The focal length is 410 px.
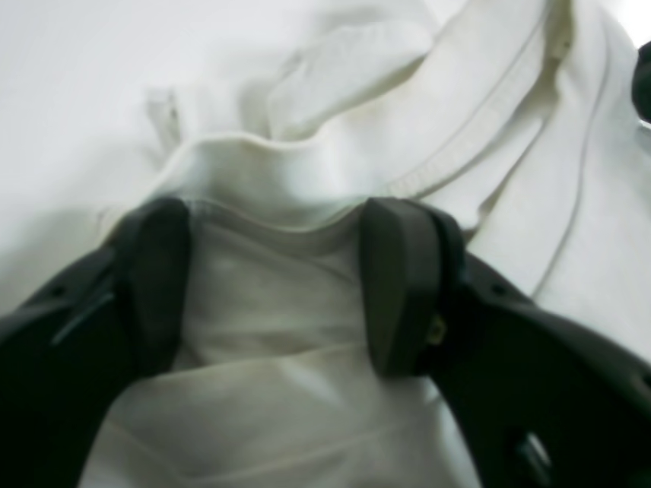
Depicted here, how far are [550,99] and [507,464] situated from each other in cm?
12.0

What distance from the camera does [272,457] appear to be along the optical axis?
0.311 feet

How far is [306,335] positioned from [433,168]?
0.208 ft

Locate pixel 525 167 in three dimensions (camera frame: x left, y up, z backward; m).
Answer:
(-0.063, 0.024, -0.138)

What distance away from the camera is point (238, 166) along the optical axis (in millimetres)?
106

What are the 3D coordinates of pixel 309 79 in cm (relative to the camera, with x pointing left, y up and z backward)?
(0.5, 4.8, -12.1)

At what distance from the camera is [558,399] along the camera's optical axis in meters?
0.066

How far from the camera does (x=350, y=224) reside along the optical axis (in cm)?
11.2

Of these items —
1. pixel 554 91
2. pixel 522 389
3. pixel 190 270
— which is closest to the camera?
pixel 522 389

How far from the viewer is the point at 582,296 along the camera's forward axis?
13.9cm

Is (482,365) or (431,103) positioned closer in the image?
(482,365)

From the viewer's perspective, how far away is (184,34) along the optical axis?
0.420ft

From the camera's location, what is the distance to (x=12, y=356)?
0.058 meters

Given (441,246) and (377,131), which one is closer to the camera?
(441,246)

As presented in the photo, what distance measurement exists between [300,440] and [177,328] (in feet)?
0.129

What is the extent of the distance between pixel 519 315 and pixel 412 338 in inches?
0.85

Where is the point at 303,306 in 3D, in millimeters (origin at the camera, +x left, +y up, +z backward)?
(6, -16, -108)

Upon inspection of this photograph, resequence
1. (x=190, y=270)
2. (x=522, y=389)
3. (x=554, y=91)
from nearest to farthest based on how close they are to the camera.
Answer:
1. (x=522, y=389)
2. (x=190, y=270)
3. (x=554, y=91)

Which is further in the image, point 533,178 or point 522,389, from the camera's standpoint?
point 533,178

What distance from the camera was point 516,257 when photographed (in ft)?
0.429

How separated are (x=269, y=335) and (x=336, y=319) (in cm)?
1.8

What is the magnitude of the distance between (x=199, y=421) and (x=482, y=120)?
12.0 cm

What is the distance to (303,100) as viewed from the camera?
0.119 metres
